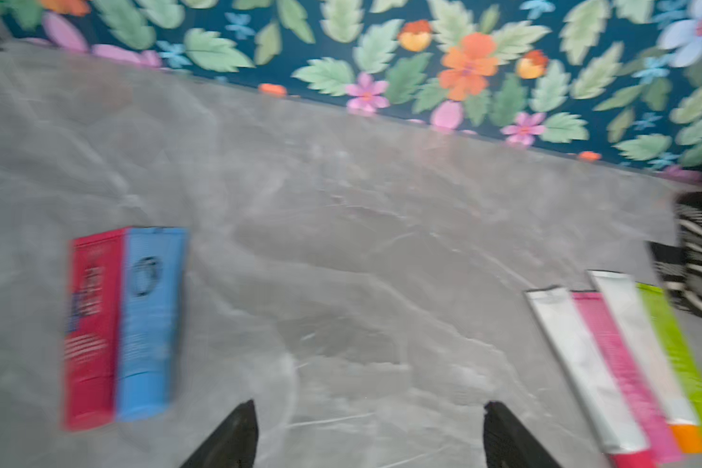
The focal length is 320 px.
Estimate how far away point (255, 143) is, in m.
0.370
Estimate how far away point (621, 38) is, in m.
0.372
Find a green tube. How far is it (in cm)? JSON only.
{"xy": [665, 326], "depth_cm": 34.6}
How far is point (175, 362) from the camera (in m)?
0.245
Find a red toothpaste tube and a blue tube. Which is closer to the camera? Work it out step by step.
Red toothpaste tube: pixel (92, 336), depth: about 22.4 cm
Blue tube: pixel (155, 246), depth: about 27.2 cm
Depths: 22.4 < 27.2
Closer to the camera: red toothpaste tube
